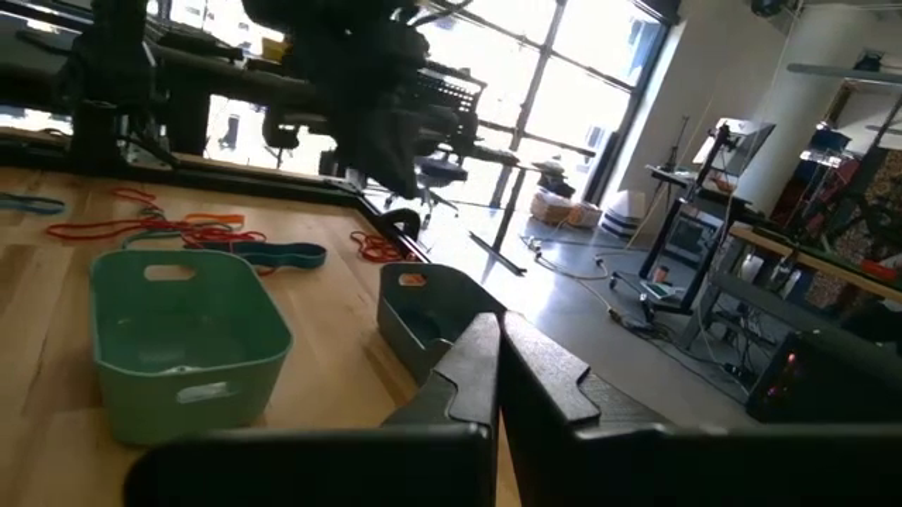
Figure out the distance from the fingertips to the teal basket located at (192, 335). Reply in plain English. Around 33.3 cm, I'd say.
